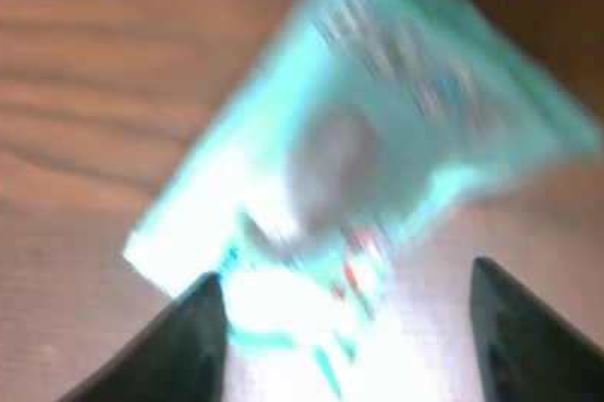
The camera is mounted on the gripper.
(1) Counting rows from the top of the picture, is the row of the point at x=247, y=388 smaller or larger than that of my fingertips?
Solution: larger
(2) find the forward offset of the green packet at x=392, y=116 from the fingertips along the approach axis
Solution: approx. 4.7 centimetres
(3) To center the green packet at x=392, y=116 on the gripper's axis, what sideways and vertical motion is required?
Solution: right by 1.5 centimetres; up by 2.1 centimetres
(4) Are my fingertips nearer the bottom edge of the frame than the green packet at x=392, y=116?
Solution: yes
